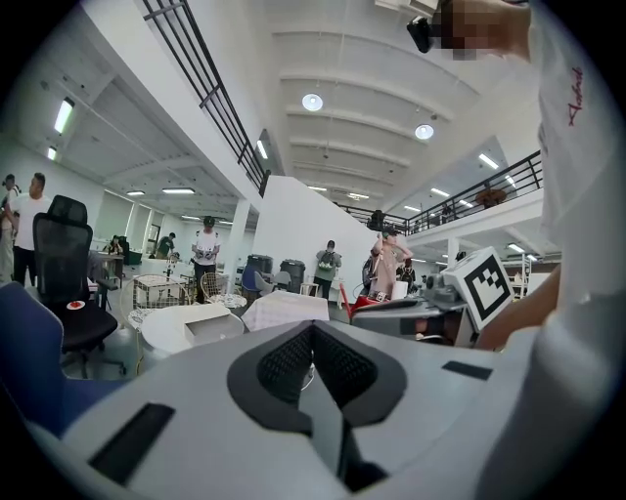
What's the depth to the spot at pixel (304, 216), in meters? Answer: 4.228 meters
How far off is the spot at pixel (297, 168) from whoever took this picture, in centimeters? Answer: 714.8 centimeters
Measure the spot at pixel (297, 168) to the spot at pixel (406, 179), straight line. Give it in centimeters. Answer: 548.3 centimeters
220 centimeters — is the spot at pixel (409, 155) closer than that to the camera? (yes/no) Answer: no
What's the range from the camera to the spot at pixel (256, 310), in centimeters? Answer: 114.8 centimeters
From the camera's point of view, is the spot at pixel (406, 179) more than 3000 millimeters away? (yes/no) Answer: yes
